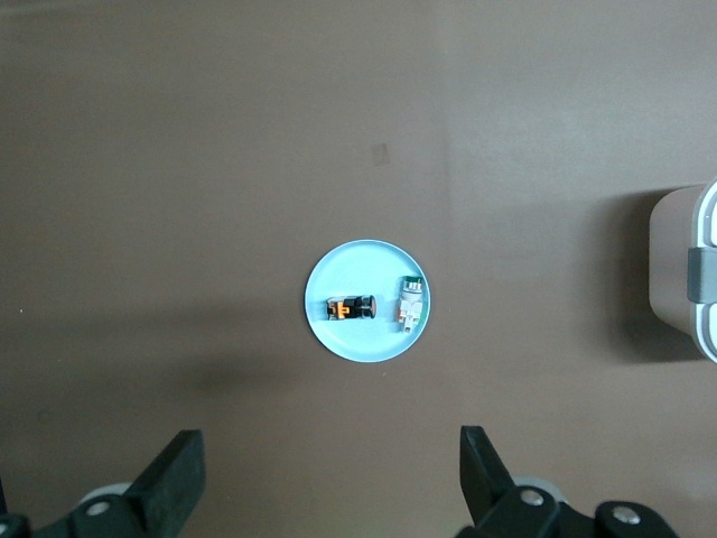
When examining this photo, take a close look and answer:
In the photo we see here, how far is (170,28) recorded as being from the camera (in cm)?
61.8

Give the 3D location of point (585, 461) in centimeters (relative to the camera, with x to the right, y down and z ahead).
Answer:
(35.1, 29.5, 67.8)

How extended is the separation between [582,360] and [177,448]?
65.8cm

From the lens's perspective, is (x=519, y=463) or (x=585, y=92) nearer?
(x=585, y=92)

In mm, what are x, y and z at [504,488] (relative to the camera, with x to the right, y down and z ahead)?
(37, 56, 114)

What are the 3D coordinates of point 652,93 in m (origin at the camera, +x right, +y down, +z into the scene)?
(0.407, -0.253, 0.603)

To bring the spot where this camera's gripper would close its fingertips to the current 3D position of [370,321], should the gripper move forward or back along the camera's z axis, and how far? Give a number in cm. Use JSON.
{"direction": "forward", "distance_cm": 49.5}

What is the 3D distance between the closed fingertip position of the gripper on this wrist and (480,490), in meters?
0.059

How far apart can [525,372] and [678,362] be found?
8.99 inches

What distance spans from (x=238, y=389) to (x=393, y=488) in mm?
297

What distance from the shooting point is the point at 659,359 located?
65.1 cm

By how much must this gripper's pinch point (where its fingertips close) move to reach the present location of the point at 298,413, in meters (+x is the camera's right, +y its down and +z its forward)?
(-0.091, 0.158, 0.523)

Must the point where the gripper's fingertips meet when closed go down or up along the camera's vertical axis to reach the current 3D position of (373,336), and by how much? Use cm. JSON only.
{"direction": "down", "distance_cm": 3.3}

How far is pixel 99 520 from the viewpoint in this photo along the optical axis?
98 millimetres

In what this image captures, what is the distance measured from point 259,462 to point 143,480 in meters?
0.645

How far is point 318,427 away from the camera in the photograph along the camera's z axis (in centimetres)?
68.9

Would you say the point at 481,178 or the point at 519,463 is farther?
the point at 519,463

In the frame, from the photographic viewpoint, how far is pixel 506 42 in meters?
0.602

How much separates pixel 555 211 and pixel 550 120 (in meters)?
0.129

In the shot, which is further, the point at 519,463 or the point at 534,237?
the point at 519,463

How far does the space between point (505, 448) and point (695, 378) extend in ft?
0.997

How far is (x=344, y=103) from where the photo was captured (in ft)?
2.041

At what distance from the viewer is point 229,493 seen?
0.710 m

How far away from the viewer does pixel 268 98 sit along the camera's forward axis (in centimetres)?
62.5

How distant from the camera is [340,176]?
636mm
